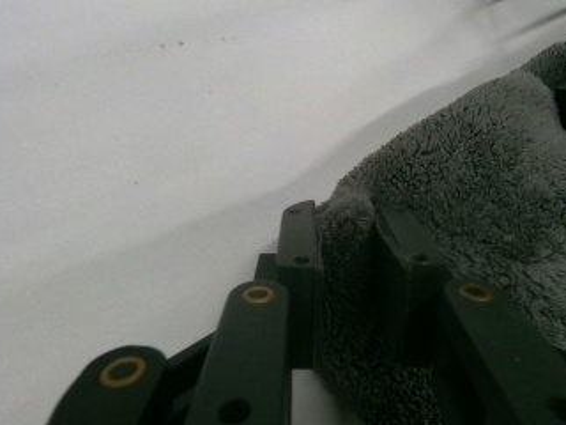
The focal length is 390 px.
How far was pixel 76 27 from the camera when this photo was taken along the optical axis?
0.13m

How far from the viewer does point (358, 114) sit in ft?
0.46

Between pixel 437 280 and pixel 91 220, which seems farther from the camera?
pixel 91 220

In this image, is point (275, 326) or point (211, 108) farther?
point (211, 108)

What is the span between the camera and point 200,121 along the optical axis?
12.4cm

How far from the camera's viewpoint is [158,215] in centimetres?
11.0

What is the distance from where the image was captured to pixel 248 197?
0.12 metres

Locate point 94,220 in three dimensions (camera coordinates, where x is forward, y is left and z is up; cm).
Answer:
(10.6, 5.1, -0.2)

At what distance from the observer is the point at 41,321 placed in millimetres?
95

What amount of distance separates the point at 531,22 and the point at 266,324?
209mm

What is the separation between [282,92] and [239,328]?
0.10 m

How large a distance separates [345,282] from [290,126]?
0.06 m

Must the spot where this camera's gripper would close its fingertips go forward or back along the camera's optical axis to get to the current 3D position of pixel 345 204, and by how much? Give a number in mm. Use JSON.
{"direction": "back", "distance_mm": 21}

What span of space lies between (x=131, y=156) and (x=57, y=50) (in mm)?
44

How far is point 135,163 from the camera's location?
0.376ft

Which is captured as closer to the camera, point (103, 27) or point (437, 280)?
point (437, 280)

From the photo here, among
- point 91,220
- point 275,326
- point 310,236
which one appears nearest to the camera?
point 275,326

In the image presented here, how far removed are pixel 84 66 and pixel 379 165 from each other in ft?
0.32

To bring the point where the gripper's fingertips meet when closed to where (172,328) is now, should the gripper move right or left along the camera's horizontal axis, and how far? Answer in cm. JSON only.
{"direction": "left", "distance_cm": 4.4}

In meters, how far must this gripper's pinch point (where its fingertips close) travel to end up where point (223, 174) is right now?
0.04

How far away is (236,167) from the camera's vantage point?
0.12 meters

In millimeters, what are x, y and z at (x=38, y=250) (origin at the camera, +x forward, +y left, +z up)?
(101, 62, -10)

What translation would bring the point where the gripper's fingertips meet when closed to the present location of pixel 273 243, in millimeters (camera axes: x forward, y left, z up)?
(1, 18, -2)

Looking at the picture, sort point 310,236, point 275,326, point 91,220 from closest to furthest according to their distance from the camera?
point 275,326 < point 310,236 < point 91,220

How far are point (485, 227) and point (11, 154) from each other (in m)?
0.13

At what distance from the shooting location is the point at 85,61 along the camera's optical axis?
0.12 meters

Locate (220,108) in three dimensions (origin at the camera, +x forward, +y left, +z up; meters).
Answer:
(0.128, 0.020, 0.034)
